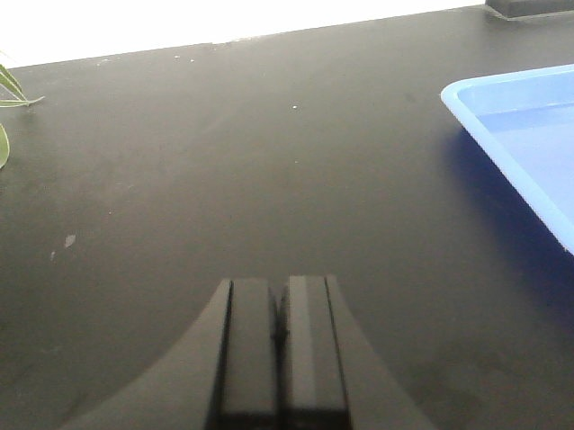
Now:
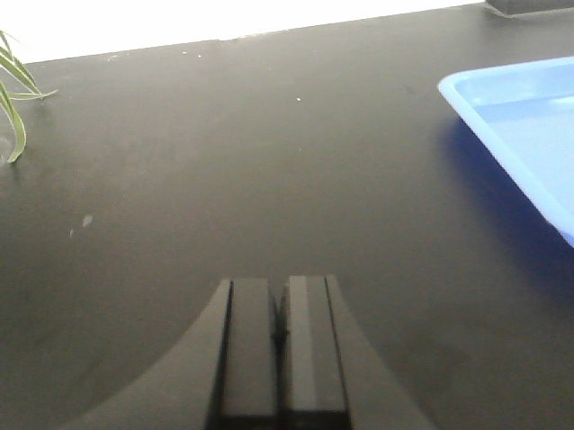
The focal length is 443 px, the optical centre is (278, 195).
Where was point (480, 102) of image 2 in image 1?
[485, 111]
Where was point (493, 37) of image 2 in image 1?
[494, 41]
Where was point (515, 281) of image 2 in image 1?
[527, 309]
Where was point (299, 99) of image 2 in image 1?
[295, 106]
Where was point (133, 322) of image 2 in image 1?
[117, 355]
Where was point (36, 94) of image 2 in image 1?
[22, 101]
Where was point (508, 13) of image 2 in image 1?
[509, 15]
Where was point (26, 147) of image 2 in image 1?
[9, 159]
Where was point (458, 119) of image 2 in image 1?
[461, 129]
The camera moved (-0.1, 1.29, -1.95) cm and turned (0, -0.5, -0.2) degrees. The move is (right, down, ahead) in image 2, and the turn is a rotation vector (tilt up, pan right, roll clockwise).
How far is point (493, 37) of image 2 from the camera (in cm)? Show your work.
Match in image 1: (494, 41)
Lens distortion: small
Corrected for the turn = (494, 41) rotated by (0, 0.5, 0.2) degrees = (499, 41)
Disparity in x = 499 - 493 = 6 px, too small to triangulate
Depth ~ 60.6 cm
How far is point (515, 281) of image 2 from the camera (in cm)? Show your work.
Match in image 1: (527, 309)
Lens distortion: small
Corrected for the turn = (527, 309) rotated by (0, 0.5, 0.2) degrees = (532, 310)
Disparity in y = 310 - 281 = 29 px
Pixels from centre = 310 - 195 = 115 px
Depth = (focal length * move down - pixels from centre * move ahead) / disparity = (443 * 1.29 - 115 * (-1.95)) / 29 = (571.47 - (-224.25)) / 29 = 795.72 / 29 = 27.4 cm
